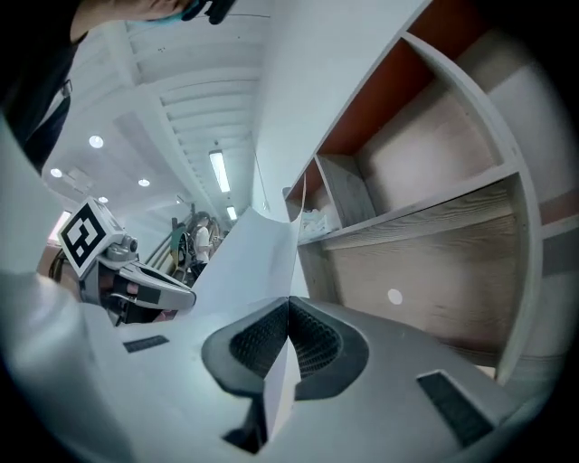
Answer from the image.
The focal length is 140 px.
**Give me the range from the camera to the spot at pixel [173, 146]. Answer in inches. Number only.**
53.0

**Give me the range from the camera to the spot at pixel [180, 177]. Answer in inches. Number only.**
77.7

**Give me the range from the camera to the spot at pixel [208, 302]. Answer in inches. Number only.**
6.1

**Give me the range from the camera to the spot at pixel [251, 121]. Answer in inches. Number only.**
63.0

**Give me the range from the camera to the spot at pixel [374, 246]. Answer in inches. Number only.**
14.0

